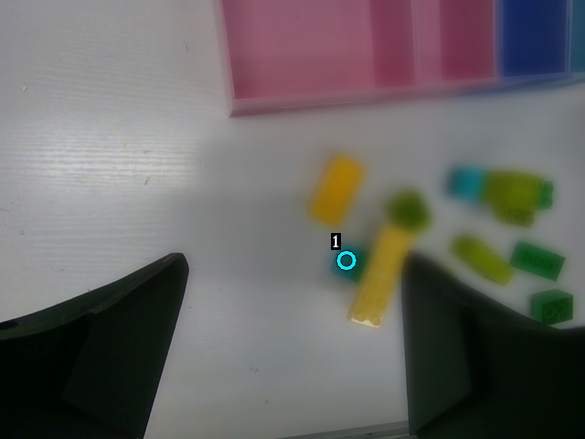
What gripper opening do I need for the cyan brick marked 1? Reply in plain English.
The cyan brick marked 1 measures 0.9 inches across.
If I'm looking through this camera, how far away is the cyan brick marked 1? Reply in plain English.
The camera's distance to the cyan brick marked 1 comes out to 13.8 inches.
